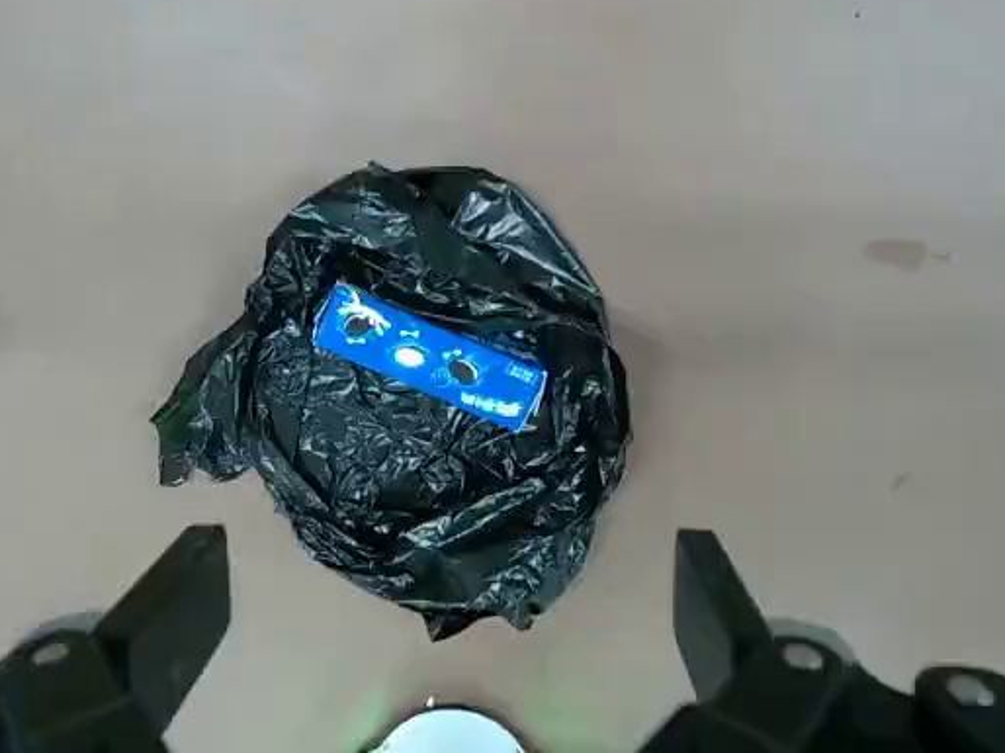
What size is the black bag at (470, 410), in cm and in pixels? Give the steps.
True size ~ 33.2 cm
Endpoints: (250, 284), (610, 490)
Size in the image = sqrt((610 - 250)**2 + (490 - 284)**2) = 415 px
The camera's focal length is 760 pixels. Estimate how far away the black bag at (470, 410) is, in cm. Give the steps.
Depth = focal length * true size / size in the image = 760 * 33.2 / 415 = 60.8 cm
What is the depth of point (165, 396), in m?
0.66
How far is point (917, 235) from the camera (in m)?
0.62
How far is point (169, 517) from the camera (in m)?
0.68
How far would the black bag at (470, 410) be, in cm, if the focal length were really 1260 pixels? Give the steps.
Depth = focal length * true size / size in the image = 1260 * 33.2 / 415 = 100.8 cm
